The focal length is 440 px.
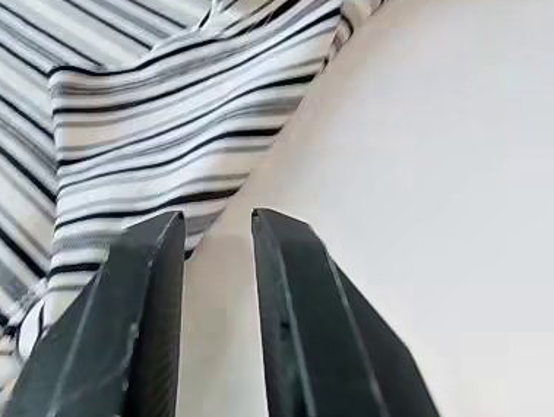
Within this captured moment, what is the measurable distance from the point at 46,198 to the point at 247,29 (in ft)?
0.34

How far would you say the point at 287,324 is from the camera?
6.4cm

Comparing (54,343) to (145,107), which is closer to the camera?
(54,343)

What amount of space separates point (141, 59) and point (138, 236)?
0.420 ft

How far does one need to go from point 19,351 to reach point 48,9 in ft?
0.53

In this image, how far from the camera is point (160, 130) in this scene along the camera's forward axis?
6.39 inches

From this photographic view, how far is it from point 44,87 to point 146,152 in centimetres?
6.9

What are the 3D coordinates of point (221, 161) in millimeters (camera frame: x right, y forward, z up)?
(-19, 152, 16)

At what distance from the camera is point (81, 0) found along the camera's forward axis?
0.20 metres

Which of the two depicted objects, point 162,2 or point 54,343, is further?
point 162,2

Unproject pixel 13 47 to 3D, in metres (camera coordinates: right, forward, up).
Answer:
(-0.125, 0.196, 0.077)

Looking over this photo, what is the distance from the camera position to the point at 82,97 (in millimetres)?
173

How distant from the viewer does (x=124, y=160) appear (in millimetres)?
158

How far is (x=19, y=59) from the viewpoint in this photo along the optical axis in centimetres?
19.3

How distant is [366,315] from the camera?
67 millimetres

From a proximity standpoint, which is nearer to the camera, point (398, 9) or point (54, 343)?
point (54, 343)

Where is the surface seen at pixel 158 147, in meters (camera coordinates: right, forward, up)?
(-0.044, 0.159, 0.023)

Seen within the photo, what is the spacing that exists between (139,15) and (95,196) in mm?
97

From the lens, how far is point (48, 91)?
7.17 inches

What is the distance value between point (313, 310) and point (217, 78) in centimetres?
12.6

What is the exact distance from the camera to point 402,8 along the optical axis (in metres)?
0.19
